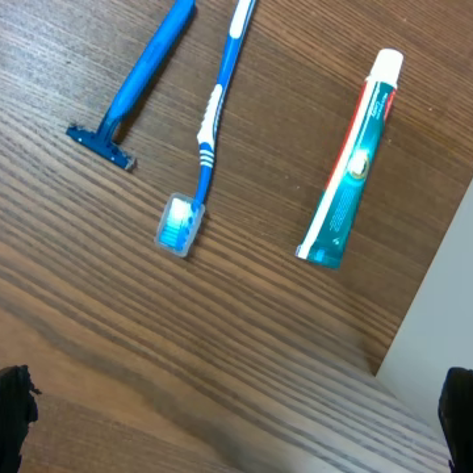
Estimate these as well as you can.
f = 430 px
Between the claim that the blue razor at 133,86 is further left than the blue toothbrush at 209,132 and the claim that the blue toothbrush at 209,132 is further left than the blue razor at 133,86, which is mistaken, the second claim or the first claim? Answer in JSON.
=> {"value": "the second claim"}
From the camera's view, which of left or right makes the statement 'the blue razor at 133,86 lies to the ___ of the blue toothbrush at 209,132' untrue? Answer in JSON.
=> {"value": "right"}
